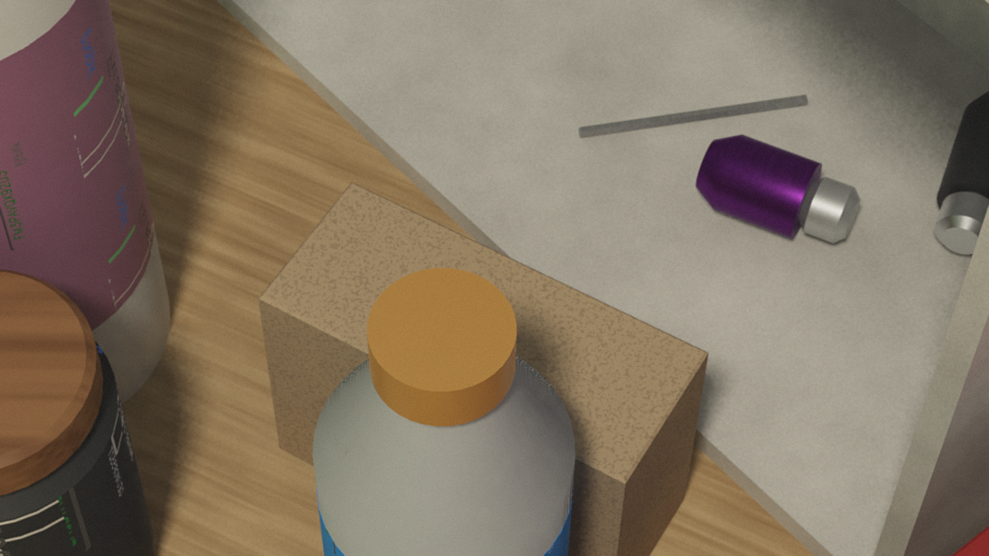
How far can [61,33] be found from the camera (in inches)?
18.66

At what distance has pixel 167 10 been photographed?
2.215 feet

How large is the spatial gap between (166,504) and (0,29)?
0.162m

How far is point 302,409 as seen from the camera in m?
0.554

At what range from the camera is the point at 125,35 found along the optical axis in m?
0.669

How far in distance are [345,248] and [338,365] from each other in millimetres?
30

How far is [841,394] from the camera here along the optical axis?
0.584 m

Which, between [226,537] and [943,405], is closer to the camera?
[943,405]

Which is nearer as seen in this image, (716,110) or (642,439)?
(642,439)

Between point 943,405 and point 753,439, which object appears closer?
point 943,405

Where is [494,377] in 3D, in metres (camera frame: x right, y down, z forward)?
(0.000, 0.020, 0.417)

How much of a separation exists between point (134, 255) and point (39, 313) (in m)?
0.067

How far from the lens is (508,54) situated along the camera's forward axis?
2.150ft

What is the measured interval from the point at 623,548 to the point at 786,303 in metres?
0.110

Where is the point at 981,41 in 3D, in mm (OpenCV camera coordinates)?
(150, -73, 649)

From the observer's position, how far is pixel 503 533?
0.443 m

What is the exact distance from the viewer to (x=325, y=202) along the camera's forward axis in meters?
0.631
